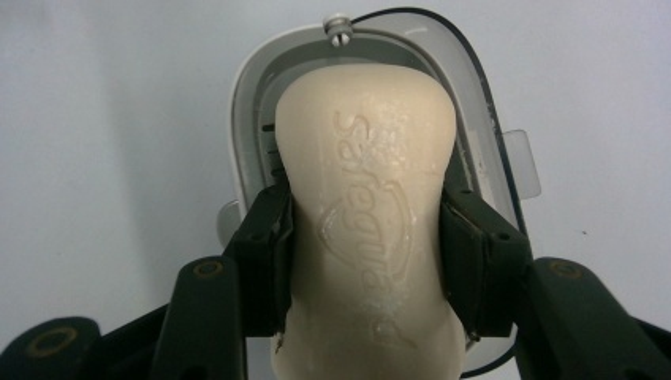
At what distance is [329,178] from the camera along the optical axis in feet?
0.279

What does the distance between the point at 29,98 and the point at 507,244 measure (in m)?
0.200

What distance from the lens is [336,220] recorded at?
0.084 meters

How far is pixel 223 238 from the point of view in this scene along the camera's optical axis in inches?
6.09

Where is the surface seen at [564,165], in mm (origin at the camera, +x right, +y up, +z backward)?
(116, 13, -172)

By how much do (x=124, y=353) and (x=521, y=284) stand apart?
7.7 centimetres

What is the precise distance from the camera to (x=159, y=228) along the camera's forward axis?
15.4 cm

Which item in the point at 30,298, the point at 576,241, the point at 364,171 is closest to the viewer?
the point at 364,171

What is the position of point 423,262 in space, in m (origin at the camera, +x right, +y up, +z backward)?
(0.022, -0.018, -0.085)

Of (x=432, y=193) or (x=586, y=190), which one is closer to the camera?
(x=432, y=193)

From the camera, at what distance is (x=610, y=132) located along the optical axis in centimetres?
17.5

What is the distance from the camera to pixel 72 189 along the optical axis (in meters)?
0.153

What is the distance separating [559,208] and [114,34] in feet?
0.756

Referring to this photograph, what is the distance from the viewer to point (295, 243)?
90mm

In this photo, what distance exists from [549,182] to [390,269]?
13.2cm

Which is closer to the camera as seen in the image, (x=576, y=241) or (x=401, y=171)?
(x=401, y=171)

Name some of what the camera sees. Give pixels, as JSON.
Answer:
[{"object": "clear oval soap dish", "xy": [253, 102]}]

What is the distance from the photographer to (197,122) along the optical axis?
0.520 ft
